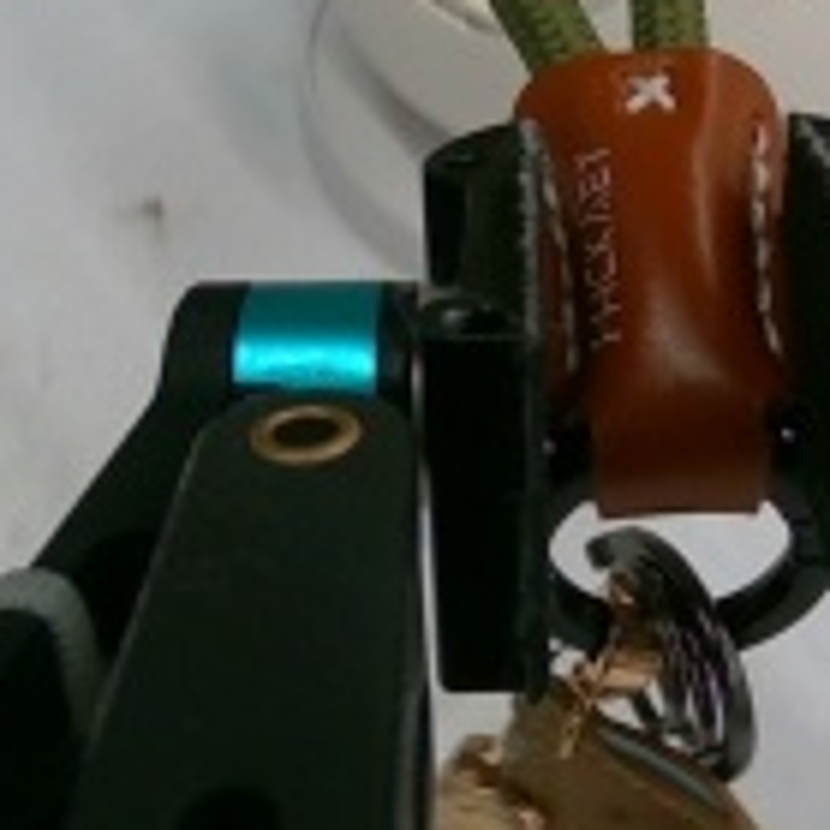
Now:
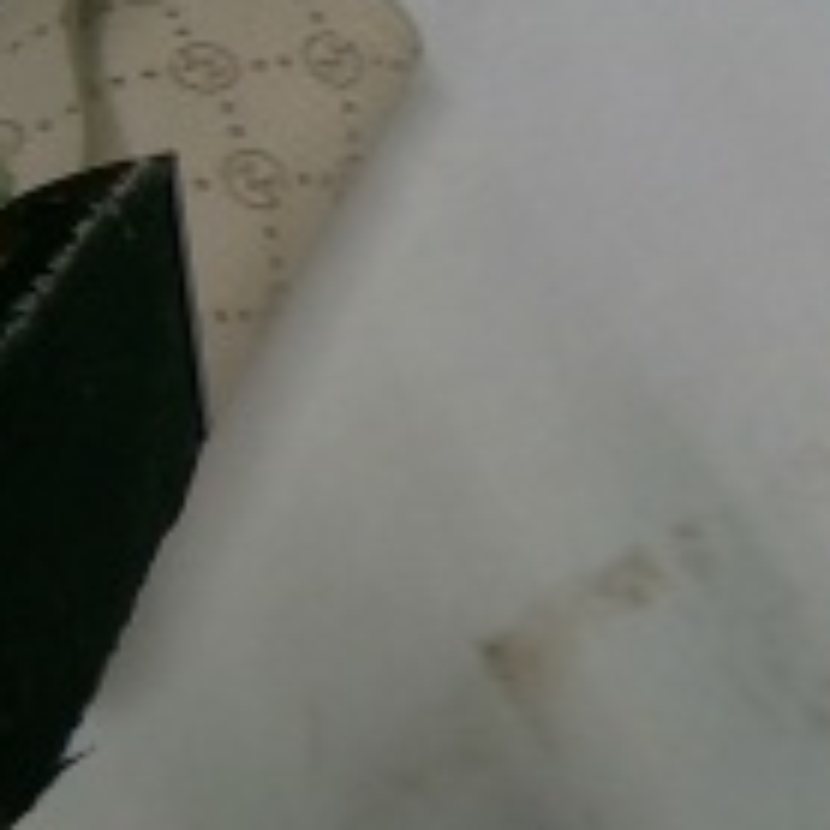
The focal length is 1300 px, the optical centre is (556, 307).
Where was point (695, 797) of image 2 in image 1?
out of view
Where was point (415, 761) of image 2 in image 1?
out of view
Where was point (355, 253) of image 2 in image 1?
out of view
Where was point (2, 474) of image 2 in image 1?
on the gripper
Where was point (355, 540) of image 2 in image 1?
out of view
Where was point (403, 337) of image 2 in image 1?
out of view
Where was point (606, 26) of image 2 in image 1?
out of view
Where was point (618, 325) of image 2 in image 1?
out of view
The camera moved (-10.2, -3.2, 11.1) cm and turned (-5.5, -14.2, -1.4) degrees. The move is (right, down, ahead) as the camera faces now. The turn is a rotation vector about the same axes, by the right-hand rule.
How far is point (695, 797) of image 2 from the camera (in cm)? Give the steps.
Match in image 1: out of view, so can't triangulate
Depth ≈ 13.9 cm
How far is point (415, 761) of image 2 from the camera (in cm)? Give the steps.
Match in image 1: out of view, so can't triangulate
Depth ≈ 14.3 cm
